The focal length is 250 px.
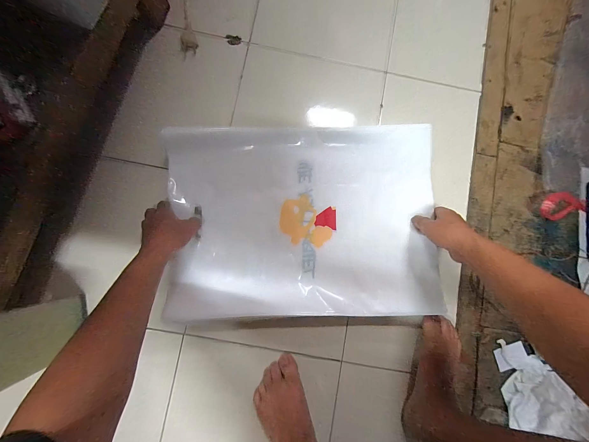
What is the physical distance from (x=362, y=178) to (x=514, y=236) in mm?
330

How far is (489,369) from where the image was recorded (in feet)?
1.592

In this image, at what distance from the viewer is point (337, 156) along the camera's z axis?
498 mm

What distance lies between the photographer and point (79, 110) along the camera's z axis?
1.457 ft

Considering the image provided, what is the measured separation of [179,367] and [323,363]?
0.876ft

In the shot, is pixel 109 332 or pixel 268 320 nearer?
pixel 109 332

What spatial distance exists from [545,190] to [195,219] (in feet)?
2.268

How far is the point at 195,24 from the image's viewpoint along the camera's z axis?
52.1 centimetres

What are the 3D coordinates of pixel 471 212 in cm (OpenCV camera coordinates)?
(36.2, -1.7, 52.0)

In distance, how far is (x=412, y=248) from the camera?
478 millimetres

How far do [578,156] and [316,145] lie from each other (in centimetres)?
54.1

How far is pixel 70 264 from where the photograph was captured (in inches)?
19.57

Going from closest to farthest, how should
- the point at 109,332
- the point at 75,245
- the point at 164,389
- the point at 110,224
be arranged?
the point at 109,332 < the point at 164,389 < the point at 75,245 < the point at 110,224

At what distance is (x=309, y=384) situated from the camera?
18.35 inches

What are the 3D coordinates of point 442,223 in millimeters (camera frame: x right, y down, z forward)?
(233, 4, 399)

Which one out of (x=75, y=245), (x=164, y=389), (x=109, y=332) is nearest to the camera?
(x=109, y=332)

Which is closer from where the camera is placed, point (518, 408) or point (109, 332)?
point (109, 332)

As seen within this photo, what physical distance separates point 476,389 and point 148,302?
59.2cm

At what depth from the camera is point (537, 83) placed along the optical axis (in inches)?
21.45

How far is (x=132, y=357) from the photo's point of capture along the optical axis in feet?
0.943

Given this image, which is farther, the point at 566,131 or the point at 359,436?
the point at 566,131

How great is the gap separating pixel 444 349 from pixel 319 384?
0.234 meters

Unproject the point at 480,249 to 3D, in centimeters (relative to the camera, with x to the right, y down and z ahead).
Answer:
(24.9, 3.8, 34.0)
